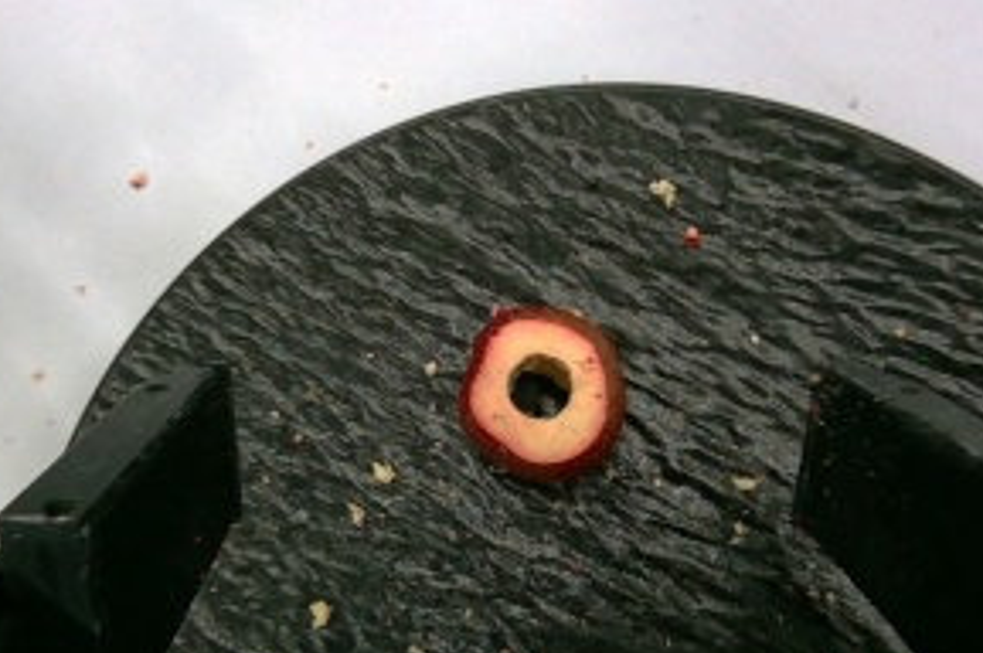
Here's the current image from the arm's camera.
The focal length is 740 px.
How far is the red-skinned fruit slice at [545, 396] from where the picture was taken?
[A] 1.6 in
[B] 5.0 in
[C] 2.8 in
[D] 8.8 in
[B]
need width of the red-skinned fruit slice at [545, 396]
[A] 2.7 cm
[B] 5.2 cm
[A]
